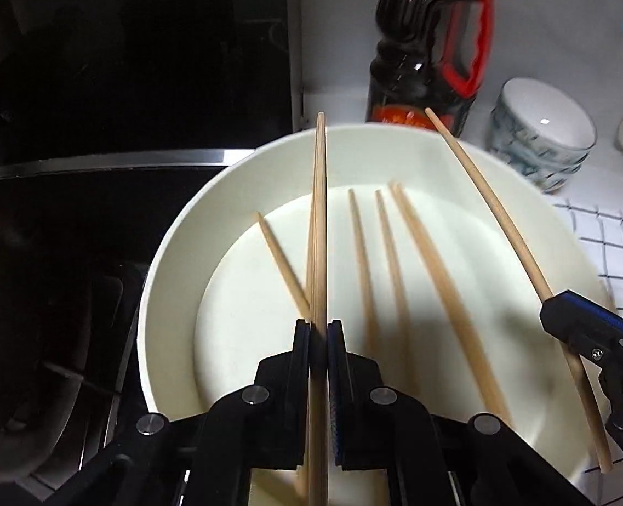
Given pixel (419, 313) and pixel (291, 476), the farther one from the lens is pixel (419, 313).
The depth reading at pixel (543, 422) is 16.9 cm.
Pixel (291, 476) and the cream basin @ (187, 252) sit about 15.0 cm from each other.
